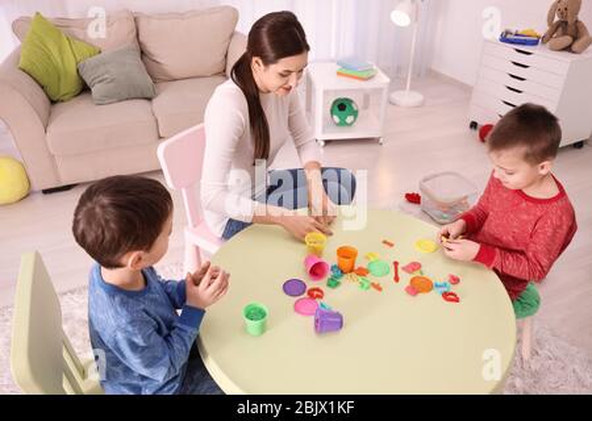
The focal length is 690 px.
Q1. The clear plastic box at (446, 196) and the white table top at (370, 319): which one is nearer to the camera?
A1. The nearer one is the white table top.

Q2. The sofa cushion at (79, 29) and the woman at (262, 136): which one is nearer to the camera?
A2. The nearer one is the woman.

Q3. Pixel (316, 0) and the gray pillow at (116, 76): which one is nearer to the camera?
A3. The nearer one is the gray pillow at (116, 76).

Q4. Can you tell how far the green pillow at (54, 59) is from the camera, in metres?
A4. Estimated at 3.524 m.

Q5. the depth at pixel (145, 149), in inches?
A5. It's 139.2 in away.

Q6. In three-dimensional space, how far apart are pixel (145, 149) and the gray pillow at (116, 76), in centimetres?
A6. Roughly 39.9 cm in a straight line.

